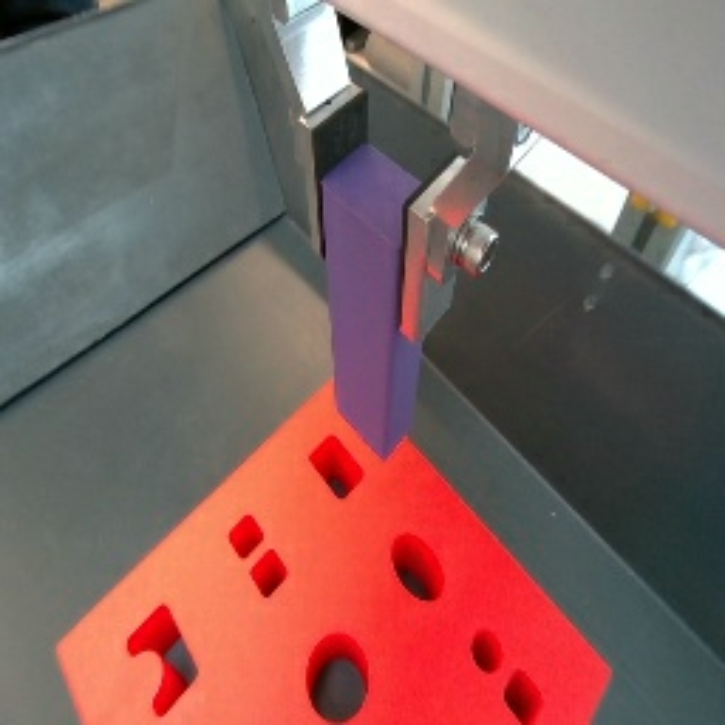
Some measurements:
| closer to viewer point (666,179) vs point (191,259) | point (666,179) |
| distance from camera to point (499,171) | 0.103 m |
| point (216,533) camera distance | 0.286 m |
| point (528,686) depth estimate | 0.252 m |
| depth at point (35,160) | 0.403 m |
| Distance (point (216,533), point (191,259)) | 0.258 m |
